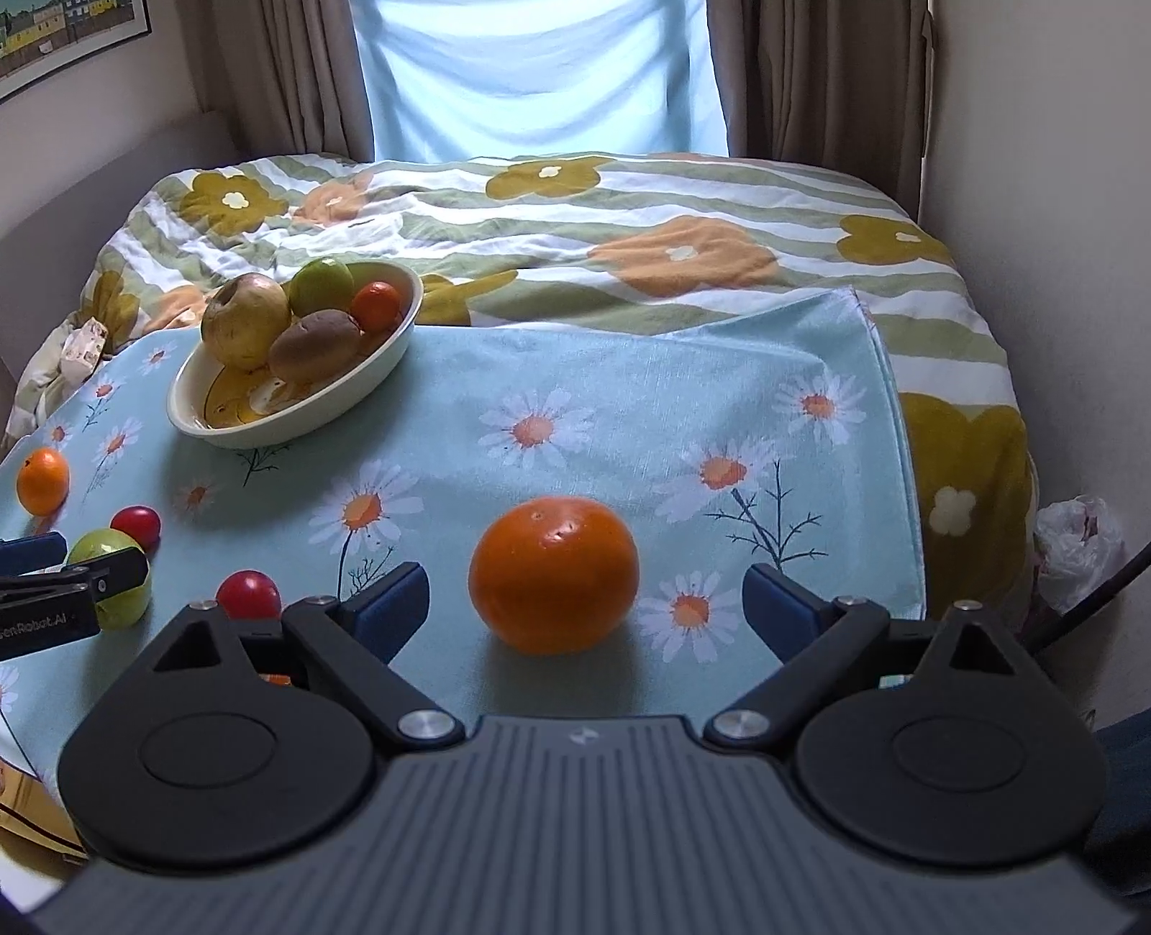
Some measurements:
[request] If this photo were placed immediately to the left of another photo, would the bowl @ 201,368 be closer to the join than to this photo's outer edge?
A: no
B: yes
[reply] A
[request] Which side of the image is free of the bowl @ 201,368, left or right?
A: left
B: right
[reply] B
